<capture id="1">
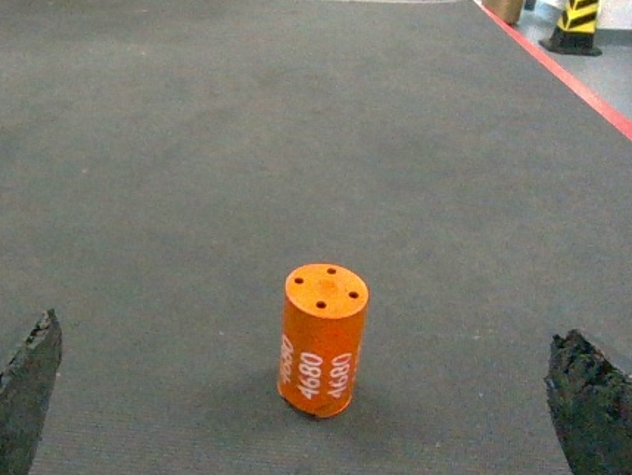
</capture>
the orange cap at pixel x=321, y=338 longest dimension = 9 cm
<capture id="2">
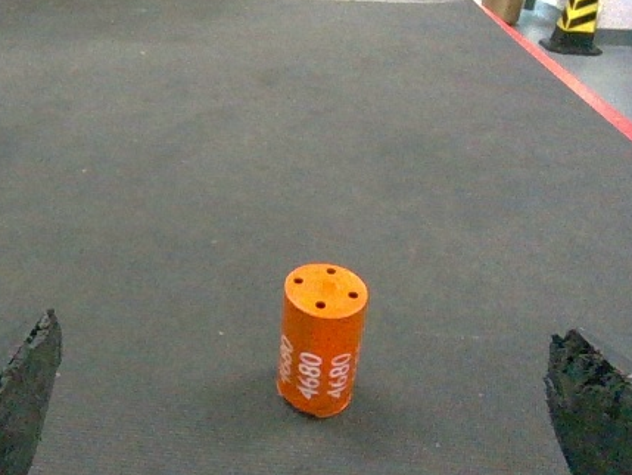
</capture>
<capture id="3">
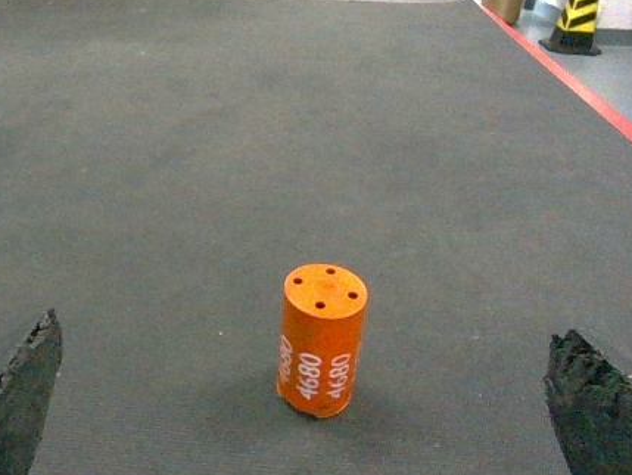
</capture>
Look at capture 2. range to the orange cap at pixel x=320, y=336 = 31 cm
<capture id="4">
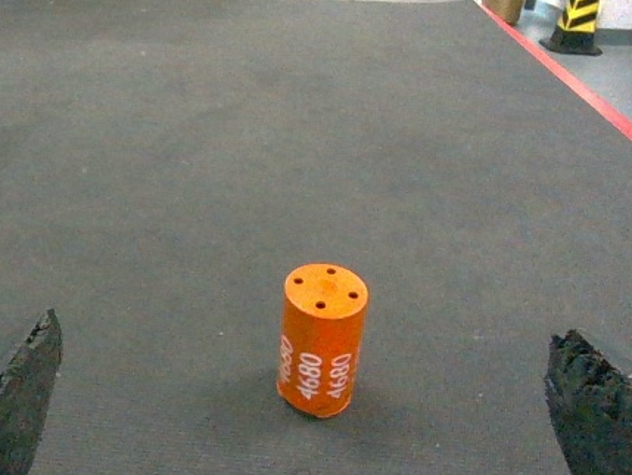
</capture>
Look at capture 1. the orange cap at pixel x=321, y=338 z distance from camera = 31 cm
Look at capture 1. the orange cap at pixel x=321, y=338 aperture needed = 4 cm
